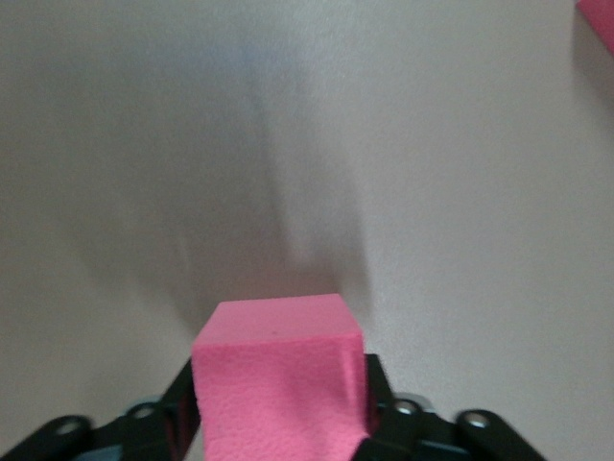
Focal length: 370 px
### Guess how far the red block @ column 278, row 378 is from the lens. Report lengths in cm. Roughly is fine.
The red block @ column 278, row 378 sits about 12 cm away.

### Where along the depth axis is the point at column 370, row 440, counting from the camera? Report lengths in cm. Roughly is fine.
9 cm.

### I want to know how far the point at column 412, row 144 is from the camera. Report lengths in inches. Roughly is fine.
It's about 7 in away.

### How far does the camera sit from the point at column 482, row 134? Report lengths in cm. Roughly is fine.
The depth is 19 cm.

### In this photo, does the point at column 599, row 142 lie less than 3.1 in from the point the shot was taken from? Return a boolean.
false

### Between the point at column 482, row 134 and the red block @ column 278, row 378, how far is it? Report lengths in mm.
I get 153 mm.

